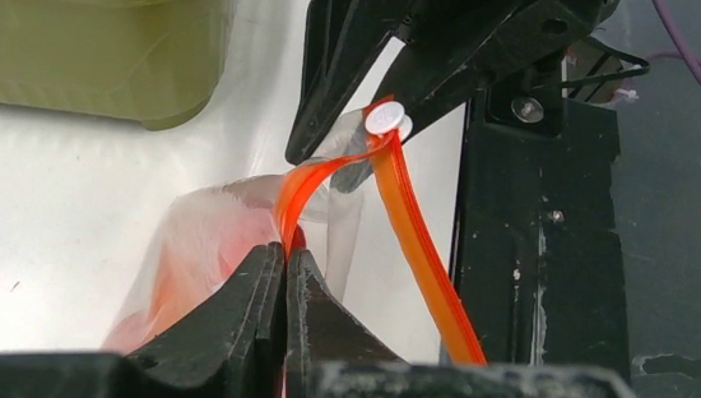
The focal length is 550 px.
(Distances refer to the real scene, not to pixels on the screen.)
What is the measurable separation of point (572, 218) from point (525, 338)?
117 millimetres

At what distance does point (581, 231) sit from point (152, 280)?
0.341 metres

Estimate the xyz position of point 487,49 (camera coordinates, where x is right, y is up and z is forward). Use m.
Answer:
(0.048, 0.053, 0.199)

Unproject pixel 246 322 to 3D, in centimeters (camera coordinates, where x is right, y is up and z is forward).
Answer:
(-1.8, -2.1, 9.2)

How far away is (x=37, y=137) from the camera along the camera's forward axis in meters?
0.419

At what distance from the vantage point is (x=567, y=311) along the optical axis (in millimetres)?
432

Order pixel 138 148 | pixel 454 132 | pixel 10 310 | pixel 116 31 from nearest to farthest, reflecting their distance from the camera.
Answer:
pixel 116 31, pixel 10 310, pixel 138 148, pixel 454 132

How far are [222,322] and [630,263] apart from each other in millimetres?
448

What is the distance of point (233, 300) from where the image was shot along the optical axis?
0.333 ft

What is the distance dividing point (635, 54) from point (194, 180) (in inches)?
18.10

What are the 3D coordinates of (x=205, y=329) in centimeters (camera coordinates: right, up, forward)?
(-2.4, -2.1, 8.8)

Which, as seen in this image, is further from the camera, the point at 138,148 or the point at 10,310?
the point at 138,148

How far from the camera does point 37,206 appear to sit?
393mm

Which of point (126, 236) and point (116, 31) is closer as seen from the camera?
point (116, 31)

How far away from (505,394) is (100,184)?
42.9 cm

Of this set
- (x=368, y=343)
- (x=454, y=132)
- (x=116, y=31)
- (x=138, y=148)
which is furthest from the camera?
(x=454, y=132)

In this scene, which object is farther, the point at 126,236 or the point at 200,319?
the point at 126,236

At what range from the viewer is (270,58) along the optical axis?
49.9 cm

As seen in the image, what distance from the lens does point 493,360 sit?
405 millimetres

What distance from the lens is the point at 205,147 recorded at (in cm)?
44.3

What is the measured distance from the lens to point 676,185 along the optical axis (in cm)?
51.3

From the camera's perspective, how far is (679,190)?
0.510 meters

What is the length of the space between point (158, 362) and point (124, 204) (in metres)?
0.366
